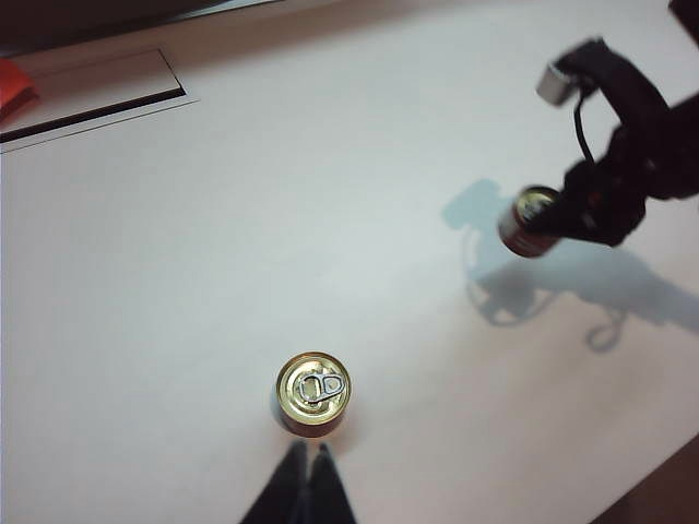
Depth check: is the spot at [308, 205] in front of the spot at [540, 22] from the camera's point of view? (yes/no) yes
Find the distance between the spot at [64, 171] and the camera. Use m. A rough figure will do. The range from the camera to the spot at [64, 171] is 0.49 meters.
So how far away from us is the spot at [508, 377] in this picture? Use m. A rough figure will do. The z-distance from the camera to the spot at [508, 377] is 0.42 meters.
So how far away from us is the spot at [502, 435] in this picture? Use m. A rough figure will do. The spot at [502, 435] has a depth from the camera of 0.39 meters.
